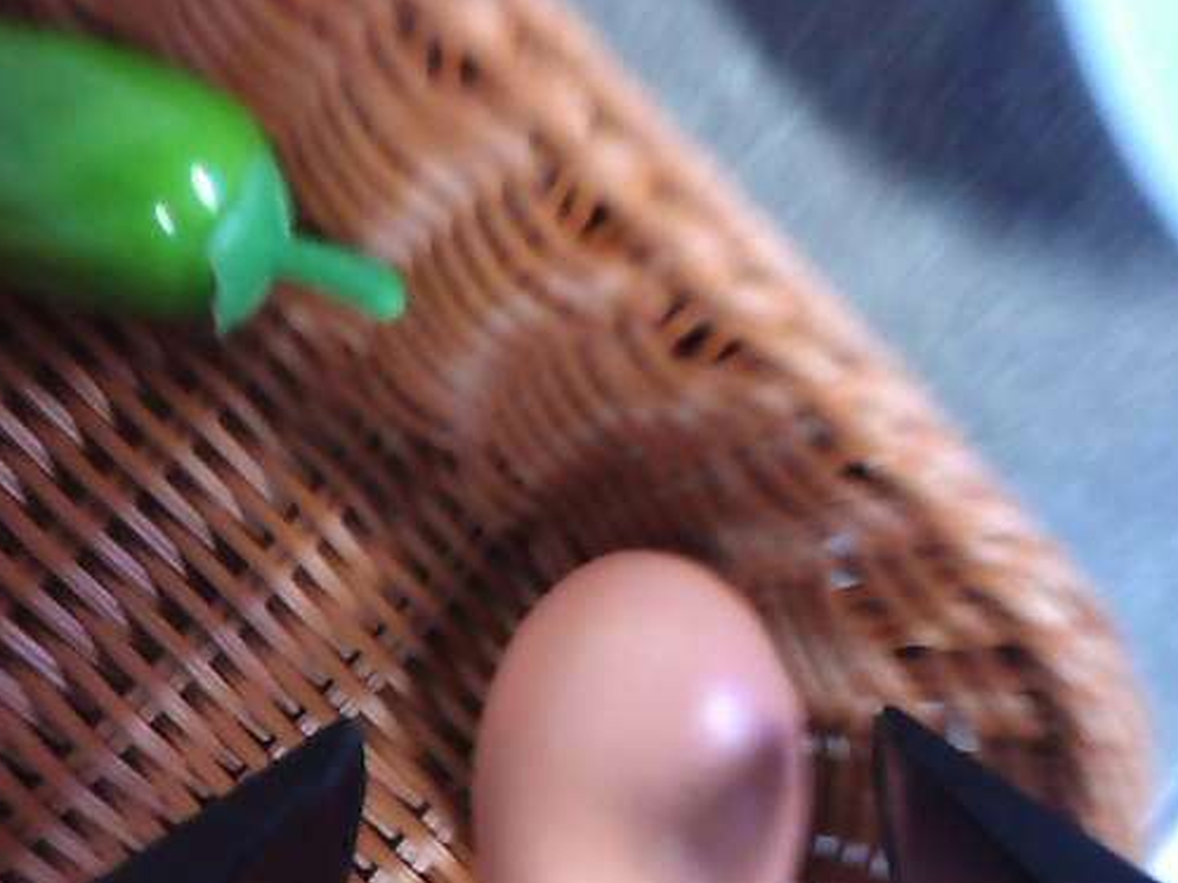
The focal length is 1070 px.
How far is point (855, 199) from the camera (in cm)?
19.7
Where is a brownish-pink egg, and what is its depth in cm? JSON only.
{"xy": [640, 780], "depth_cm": 13.0}
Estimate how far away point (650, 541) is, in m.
0.156
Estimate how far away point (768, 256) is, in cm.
12.3
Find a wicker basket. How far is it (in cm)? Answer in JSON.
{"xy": [891, 511], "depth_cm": 13.0}
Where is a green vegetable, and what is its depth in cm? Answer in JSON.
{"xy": [60, 166], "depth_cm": 11.9}
